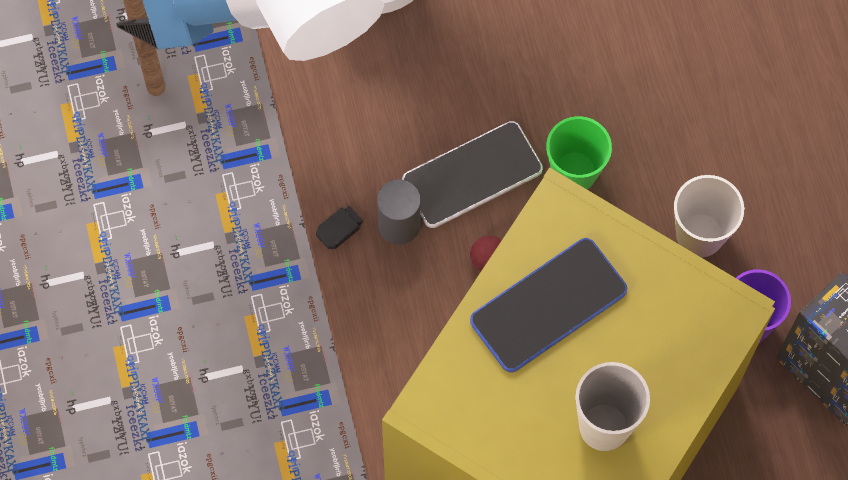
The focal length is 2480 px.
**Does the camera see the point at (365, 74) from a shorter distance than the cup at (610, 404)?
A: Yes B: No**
B

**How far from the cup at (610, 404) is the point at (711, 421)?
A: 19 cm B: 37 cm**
A

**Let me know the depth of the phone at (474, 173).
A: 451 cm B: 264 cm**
B

